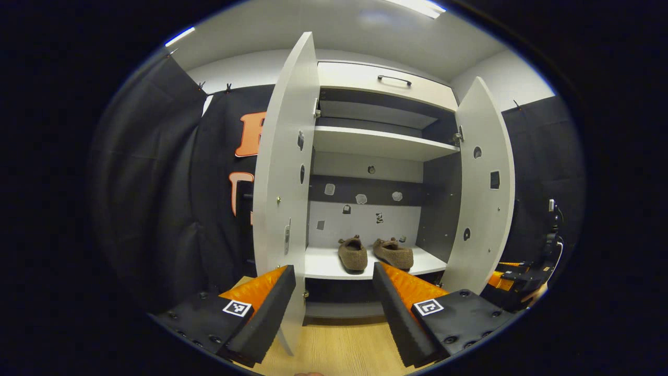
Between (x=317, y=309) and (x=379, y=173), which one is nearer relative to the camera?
(x=317, y=309)

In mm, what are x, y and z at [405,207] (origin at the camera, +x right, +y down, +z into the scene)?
(328, 90, 707)

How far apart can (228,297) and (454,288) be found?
619 mm

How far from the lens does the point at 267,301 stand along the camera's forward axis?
0.081m

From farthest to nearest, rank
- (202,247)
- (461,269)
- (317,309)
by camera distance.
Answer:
(202,247) > (317,309) > (461,269)

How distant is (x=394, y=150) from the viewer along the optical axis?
59.5cm

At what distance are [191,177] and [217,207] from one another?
0.841 ft

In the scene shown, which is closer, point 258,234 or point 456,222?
point 258,234

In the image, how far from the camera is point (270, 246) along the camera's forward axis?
0.163 meters

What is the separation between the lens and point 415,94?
0.471 metres

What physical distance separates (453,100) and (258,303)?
859 millimetres

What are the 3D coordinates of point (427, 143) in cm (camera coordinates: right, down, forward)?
(31.1, -17.2, 47.0)

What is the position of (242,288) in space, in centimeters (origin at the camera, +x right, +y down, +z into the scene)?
(-6.8, 8.3, 8.9)

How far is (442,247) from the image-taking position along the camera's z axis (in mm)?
503

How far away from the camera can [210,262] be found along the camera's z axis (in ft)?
2.322

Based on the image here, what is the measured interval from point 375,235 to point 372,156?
1.292 feet

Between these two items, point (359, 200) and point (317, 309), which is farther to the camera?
point (359, 200)

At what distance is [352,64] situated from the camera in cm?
47.7

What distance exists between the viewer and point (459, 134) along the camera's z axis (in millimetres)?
445

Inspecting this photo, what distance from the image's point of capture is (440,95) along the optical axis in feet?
1.535

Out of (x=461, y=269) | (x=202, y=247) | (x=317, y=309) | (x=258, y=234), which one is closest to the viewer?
(x=258, y=234)

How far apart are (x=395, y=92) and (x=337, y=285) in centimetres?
89.8

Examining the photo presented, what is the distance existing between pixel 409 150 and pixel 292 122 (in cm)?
49.1
